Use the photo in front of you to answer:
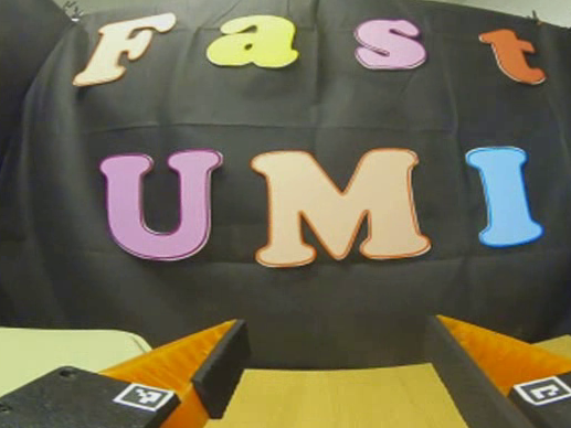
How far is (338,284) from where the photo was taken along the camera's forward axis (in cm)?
70.9

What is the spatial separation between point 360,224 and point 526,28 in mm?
886

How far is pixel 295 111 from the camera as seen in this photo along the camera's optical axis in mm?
768

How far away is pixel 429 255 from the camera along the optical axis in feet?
2.233

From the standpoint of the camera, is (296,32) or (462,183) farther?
(296,32)

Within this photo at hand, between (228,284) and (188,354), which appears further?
(228,284)

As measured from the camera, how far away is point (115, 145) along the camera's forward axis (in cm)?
77.1

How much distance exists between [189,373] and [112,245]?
761 mm

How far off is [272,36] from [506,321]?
102.1 centimetres

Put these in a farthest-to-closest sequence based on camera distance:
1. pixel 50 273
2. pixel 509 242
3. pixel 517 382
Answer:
pixel 50 273
pixel 509 242
pixel 517 382

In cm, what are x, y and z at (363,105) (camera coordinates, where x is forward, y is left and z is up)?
(75.8, -17.8, 28.7)

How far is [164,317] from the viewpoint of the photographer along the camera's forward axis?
763 millimetres

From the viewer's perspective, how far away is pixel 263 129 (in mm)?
755

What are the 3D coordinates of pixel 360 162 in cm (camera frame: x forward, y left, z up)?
(71.5, -15.8, 12.3)

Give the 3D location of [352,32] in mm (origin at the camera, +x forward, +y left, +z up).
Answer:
(829, -172, 569)

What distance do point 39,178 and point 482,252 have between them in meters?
1.127

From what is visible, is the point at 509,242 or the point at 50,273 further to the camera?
the point at 50,273

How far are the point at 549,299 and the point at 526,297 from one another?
0.255ft

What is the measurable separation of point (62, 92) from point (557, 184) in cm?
136.8

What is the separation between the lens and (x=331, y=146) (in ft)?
2.407

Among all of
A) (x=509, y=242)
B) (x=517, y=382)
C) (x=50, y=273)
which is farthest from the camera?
(x=50, y=273)

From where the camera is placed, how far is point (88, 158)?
30.42 inches

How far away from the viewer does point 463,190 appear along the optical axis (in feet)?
2.220
